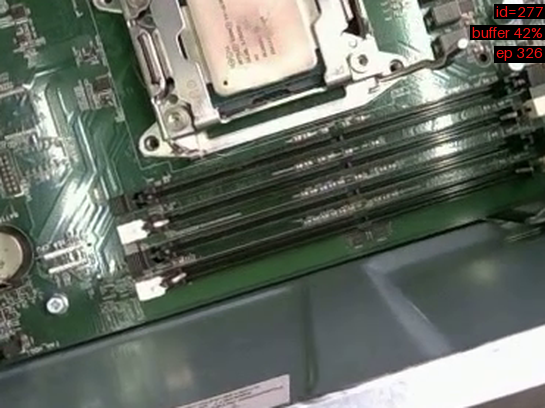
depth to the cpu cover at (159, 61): 20.9 cm
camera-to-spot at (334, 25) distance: 20.6 cm
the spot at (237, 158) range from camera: 21.4 cm
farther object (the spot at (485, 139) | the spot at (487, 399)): The spot at (485, 139)
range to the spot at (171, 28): 20.8 cm
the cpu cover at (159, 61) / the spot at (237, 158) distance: 4.5 cm
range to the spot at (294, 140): 21.4 cm
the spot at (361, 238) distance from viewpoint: 21.4 cm
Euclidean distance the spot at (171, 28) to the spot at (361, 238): 10.2 cm
